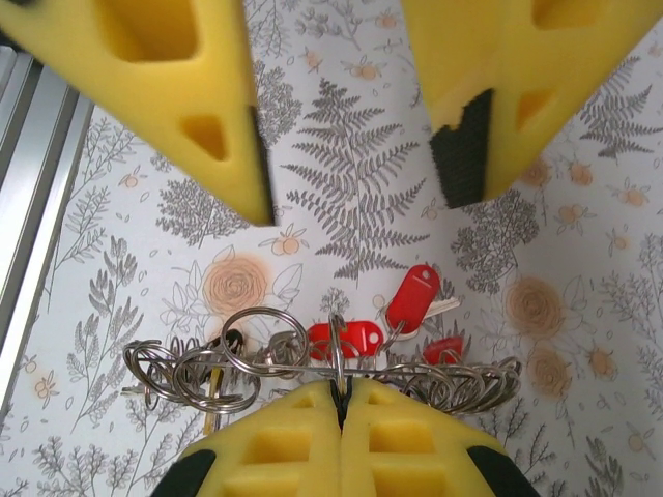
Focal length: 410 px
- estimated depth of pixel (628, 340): 266 mm
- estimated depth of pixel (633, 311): 274 mm
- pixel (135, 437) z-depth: 219 mm
